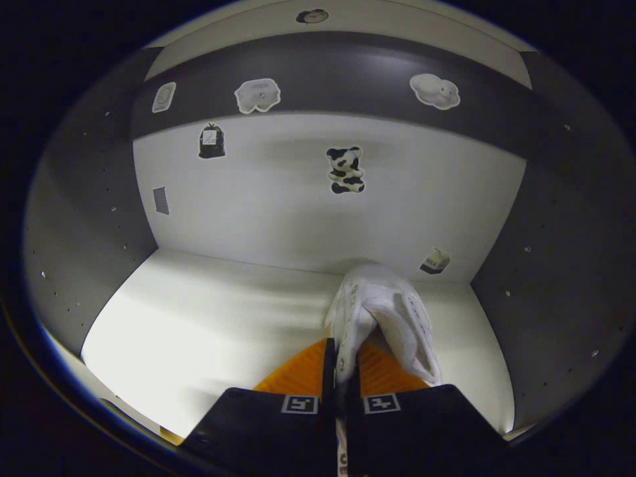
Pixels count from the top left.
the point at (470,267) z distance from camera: 22.2 centimetres.
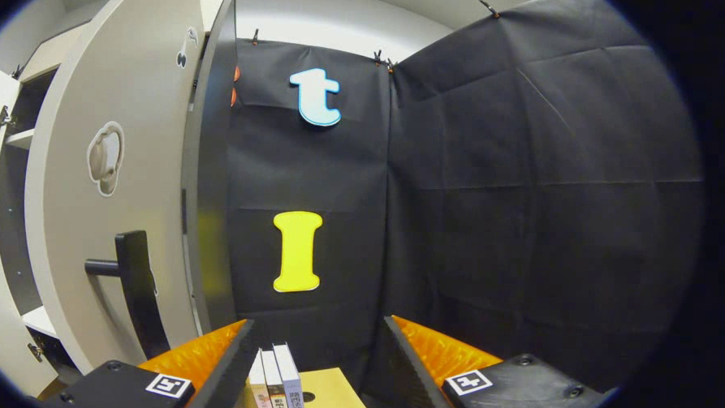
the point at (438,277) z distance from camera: 75.4 centimetres.
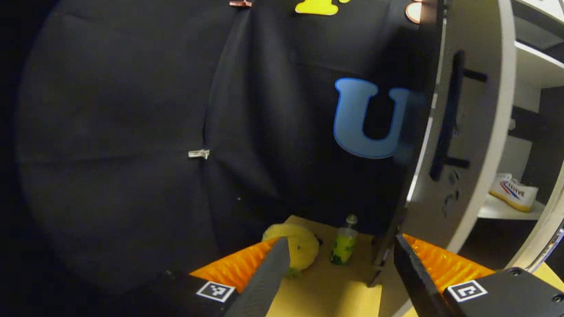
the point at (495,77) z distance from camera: 11.2 centimetres.
